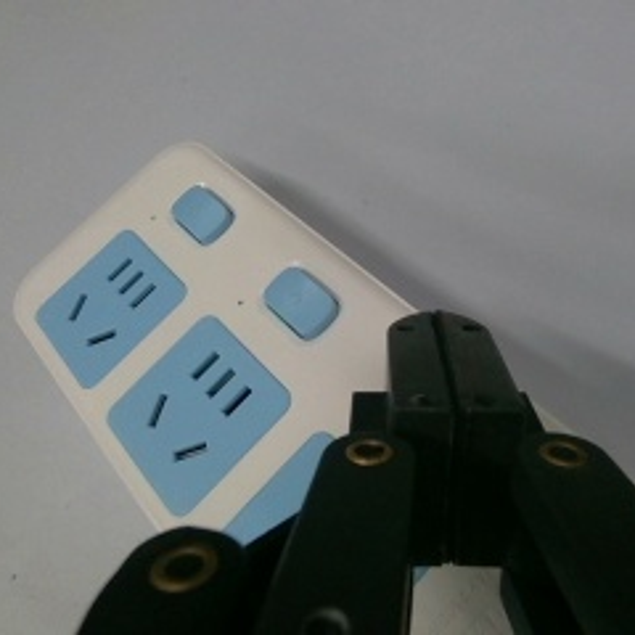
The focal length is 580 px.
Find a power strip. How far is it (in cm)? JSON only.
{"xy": [202, 318], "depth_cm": 13.5}
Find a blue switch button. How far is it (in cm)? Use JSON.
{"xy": [302, 302], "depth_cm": 12.9}
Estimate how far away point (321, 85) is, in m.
0.202
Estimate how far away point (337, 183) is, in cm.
18.1
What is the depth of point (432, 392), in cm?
7.8
